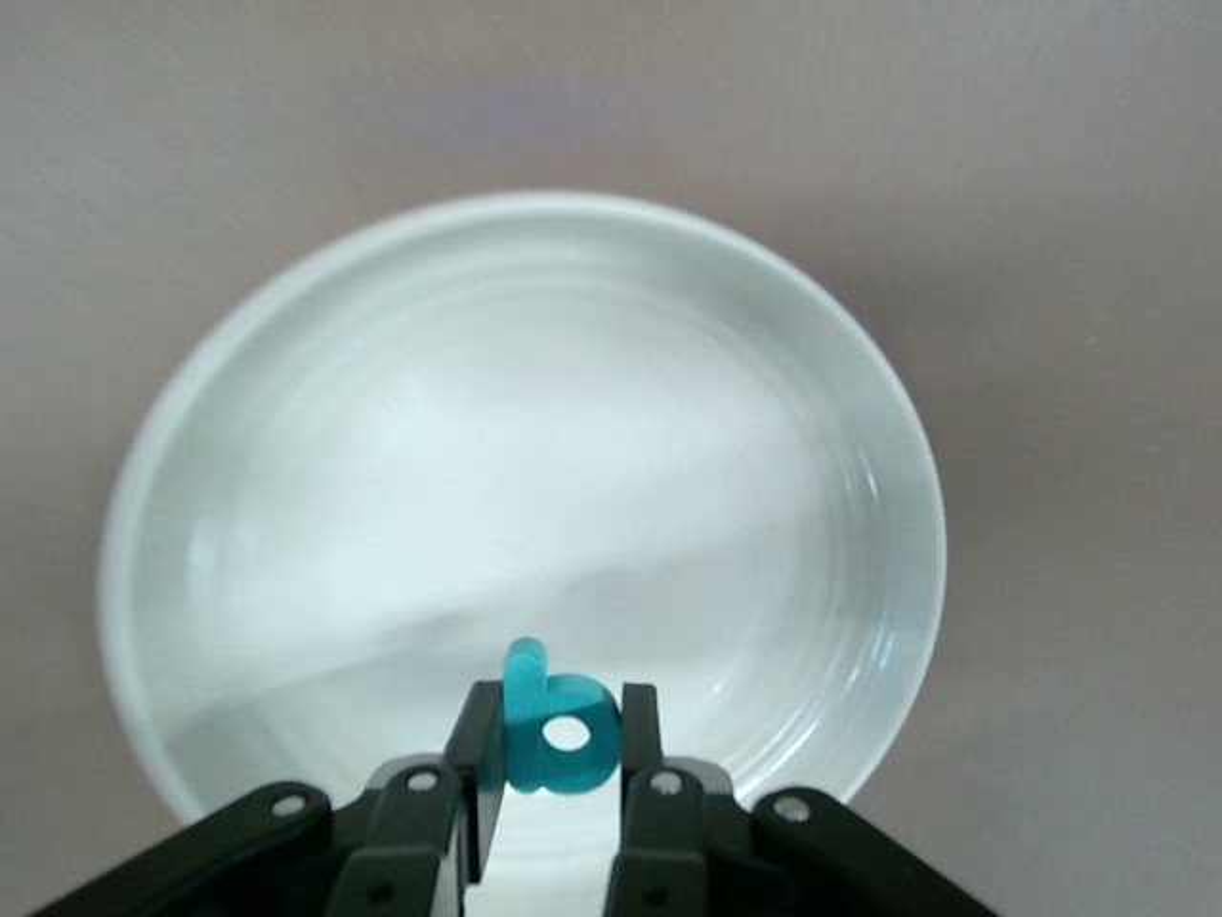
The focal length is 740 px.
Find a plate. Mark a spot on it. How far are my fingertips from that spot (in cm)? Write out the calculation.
Where the fingertips would meet: pixel (567, 730), depth ≈ 16.4 cm
Plate: pixel (575, 421), depth ≈ 18.2 cm
Forward = object depth − fingertip depth = 18.2 − 16.4 = 1.8 cm
Right of the fingertips ≈ 0.1 cm
Down from the fingertips ≈ -7.0 cm
Distance = √(forward² + right² + down²) = √(1.8² + 0.1² + (-7.0)²) = 7.2 cm
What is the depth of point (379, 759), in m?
0.198
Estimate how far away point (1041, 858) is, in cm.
25.3
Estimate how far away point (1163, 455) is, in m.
0.217
